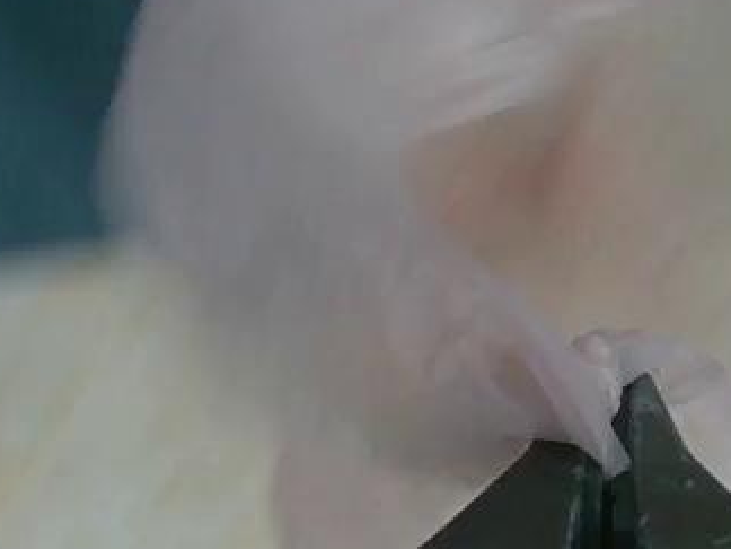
### Estimate the distance that separates the spot at pixel column 53, row 421 and the spot at pixel column 23, row 382.
A: 0.2 centimeters B: 0.9 centimeters C: 1.9 centimeters D: 0.4 centimeters
C: 1.9 centimeters

### Depth to the spot at pixel column 100, row 371, please.
A: 24.6 centimeters B: 44.4 centimeters C: 13.6 centimeters
B: 44.4 centimeters

### Is the spot at pixel column 603, row 520 more in the foreground than the spot at pixel column 53, row 421?
A: No B: Yes
B: Yes

### Give an estimate of the distance between the spot at pixel column 515, row 486 and the spot at pixel column 100, row 371.
A: 70.1 centimeters B: 37.0 centimeters
B: 37.0 centimeters

### am i right that the spot at pixel column 515, row 486 is further from camera than the spot at pixel column 23, row 382
A: No B: Yes
A: No

### What's the depth to the spot at pixel column 181, row 364?
A: 44.9 centimeters B: 259.4 centimeters C: 80.6 centimeters D: 144.6 centimeters
A: 44.9 centimeters

### How far is the spot at pixel column 68, row 199 from me, looking through this camera?
A: 74.5 centimeters B: 44.9 centimeters
B: 44.9 centimeters

